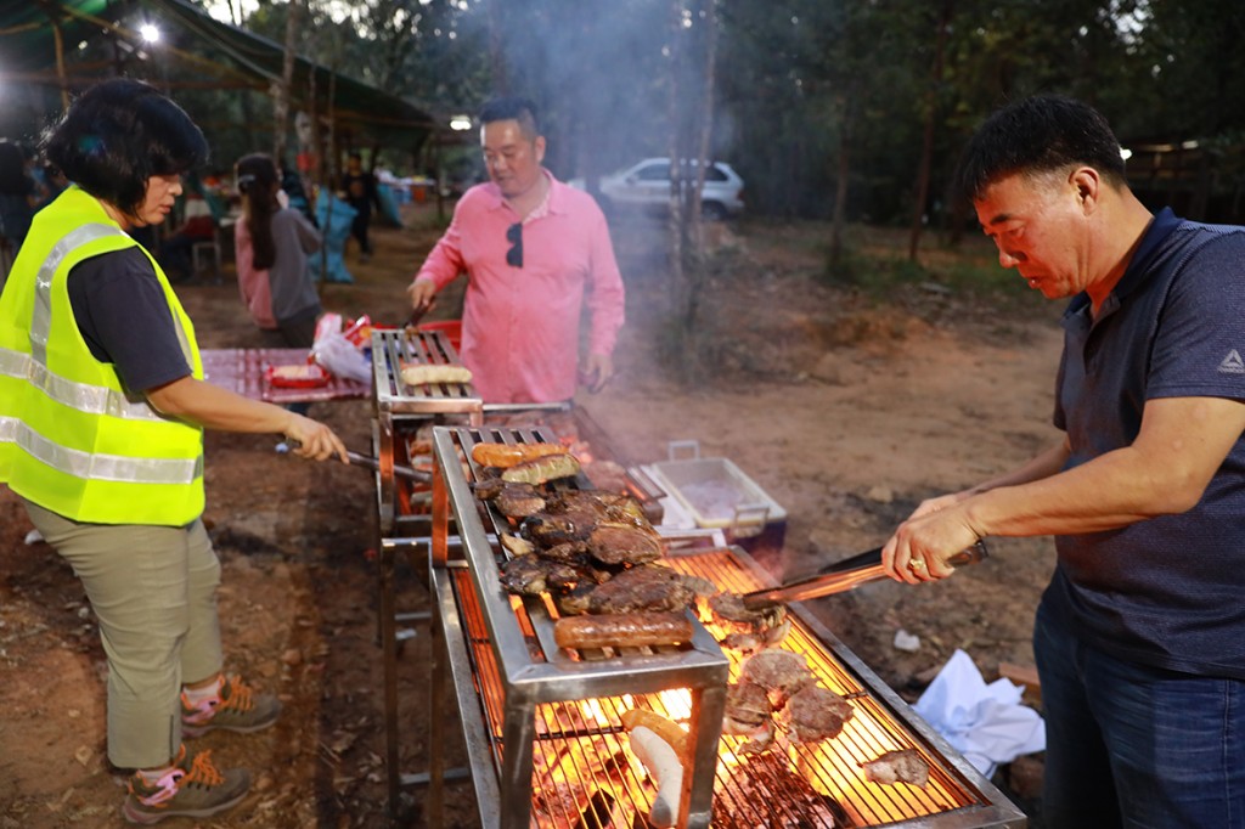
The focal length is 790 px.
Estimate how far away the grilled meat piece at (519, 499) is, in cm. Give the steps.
Endpoints: (492, 500), (546, 500)
Real size ≈ 14.0 cm
Apparent size = 546 − 492 = 54 px
Depth = focal length × real size ÷ apparent size = 790 × 14.0 ÷ 54 = 204.8 cm
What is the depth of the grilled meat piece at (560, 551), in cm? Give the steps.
Endpoints: (539, 552), (587, 548)
Real size ≈ 11.2 cm
Apparent size = √((587 − 539)² + (552 − 548)²) = 48 px
Depth = focal length × real size ÷ apparent size = 790 × 11.2 ÷ 48 = 184.3 cm
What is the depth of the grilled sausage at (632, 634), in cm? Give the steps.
Endpoints: (553, 634), (693, 628)
Real size ≈ 25.9 cm
Apparent size = √((693 − 553)² + (634 − 628)²) = 140 px
Depth = focal length × real size ÷ apparent size = 790 × 25.9 ÷ 140 = 146.2 cm
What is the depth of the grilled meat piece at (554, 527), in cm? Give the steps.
Endpoints: (520, 530), (596, 526)
Real size ≈ 18.5 cm
Apparent size = √((596 − 520)² + (530 − 526)²) = 76 px
Depth = focal length × real size ÷ apparent size = 790 × 18.5 ÷ 76 = 192.3 cm
